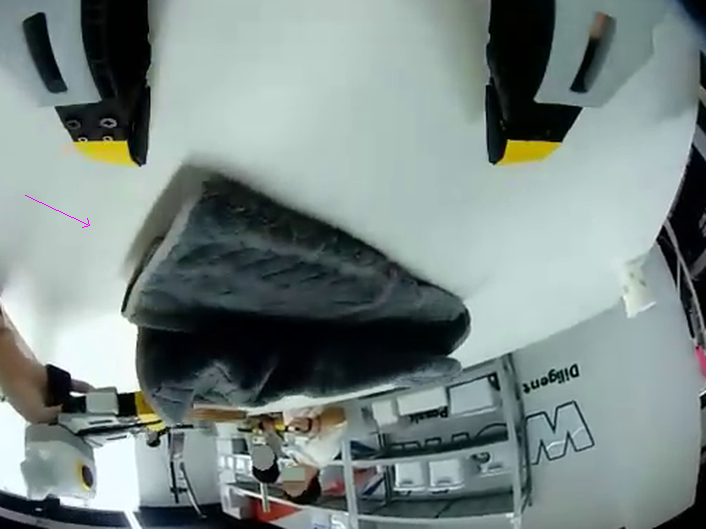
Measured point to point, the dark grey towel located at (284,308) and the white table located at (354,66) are 7.2 inches apart.
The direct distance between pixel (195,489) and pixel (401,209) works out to 261.3 inches.
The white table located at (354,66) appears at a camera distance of 3.9 inches.
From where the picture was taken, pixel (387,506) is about 86.0 inches away.
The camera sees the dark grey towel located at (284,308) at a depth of 9.0 inches.
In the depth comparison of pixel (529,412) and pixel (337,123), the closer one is pixel (337,123).
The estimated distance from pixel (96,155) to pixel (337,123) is 4.0 inches.
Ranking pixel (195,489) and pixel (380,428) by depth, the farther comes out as pixel (195,489).
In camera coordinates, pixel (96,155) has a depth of 2.7 inches.
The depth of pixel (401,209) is 7.2 inches.
